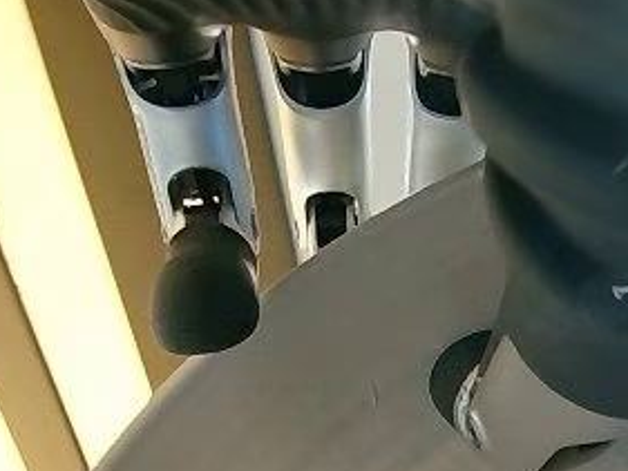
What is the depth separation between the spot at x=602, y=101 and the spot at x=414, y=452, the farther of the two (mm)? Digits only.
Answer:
55
